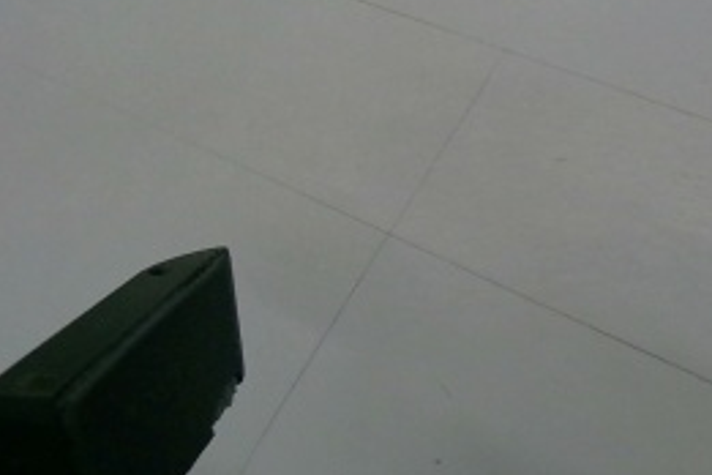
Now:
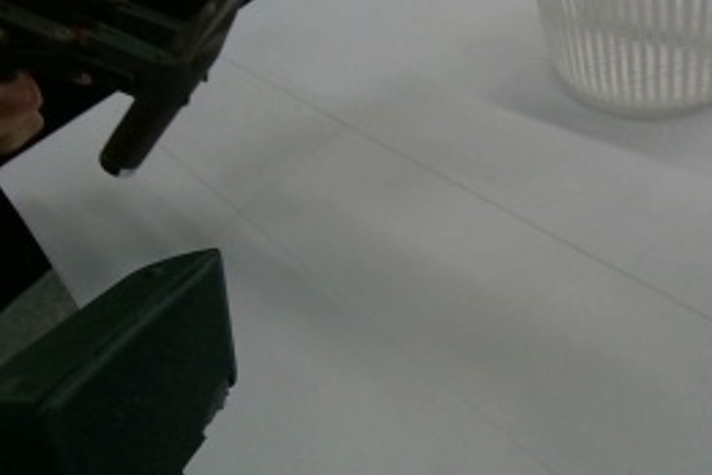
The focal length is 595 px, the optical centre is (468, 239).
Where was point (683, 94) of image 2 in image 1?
out of view
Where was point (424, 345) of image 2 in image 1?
[129, 96]
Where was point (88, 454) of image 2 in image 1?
on the gripper
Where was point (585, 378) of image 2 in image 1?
[309, 97]
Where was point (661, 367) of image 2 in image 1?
[385, 75]
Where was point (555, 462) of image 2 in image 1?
[283, 177]
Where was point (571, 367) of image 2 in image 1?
[294, 89]
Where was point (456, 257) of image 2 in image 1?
[159, 5]
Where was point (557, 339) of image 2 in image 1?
[278, 67]
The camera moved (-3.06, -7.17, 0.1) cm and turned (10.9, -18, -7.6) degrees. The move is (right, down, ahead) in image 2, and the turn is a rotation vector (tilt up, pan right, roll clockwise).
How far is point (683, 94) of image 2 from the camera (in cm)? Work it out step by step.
In image 1: out of view, so can't triangulate
Estimated depth ≈ 31.8 cm
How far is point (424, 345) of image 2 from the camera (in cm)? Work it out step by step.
In image 1: (129, 96)
Lens distortion: small
Corrected for the turn = (129, 96) rotated by (-10.9, 18, 7.6) degrees = (362, 195)
Parallax in y = 195 - 345 = -150 px
Pixels from centre = 195 - 239 = -44 px
Depth = (focal length · move down - pixels from centre · move ahead) / parallax = (595 · (-7.17) - (-44) · 0.1) / (-150) = (-4266.15 - (-4.4)) / (-150) = -4261.75 / (-150) = 28.4 cm
